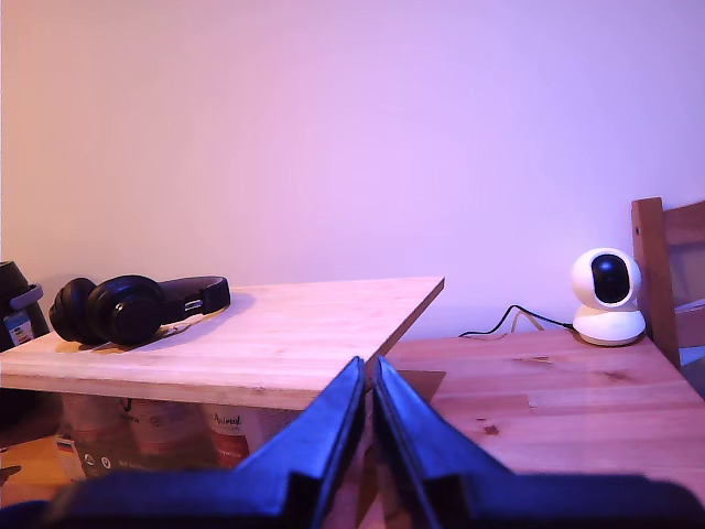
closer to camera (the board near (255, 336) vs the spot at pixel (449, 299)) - the board near (255, 336)
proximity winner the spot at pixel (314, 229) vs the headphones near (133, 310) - the headphones near (133, 310)
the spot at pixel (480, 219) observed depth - 74.0 centimetres
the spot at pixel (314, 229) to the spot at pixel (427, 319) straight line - 23.1 centimetres
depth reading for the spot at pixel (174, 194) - 84.1 centimetres
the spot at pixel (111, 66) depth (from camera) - 80.9 centimetres
